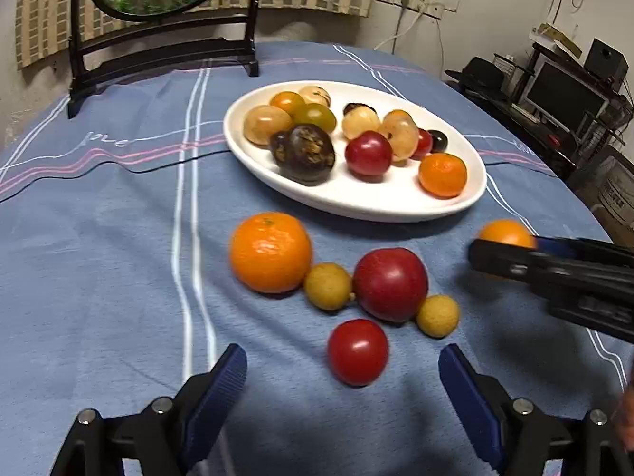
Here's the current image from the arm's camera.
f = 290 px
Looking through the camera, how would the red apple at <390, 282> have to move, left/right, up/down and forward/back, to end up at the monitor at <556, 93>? 104.7 cm to the right / 87.6 cm up / 81.1 cm forward.
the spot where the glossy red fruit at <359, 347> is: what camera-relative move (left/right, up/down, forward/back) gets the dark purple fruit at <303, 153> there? 3.6 cm to the right / 11.9 cm down / 7.2 cm back.
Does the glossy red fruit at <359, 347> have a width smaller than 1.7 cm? No.
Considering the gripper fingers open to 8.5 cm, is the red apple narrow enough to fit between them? Yes.
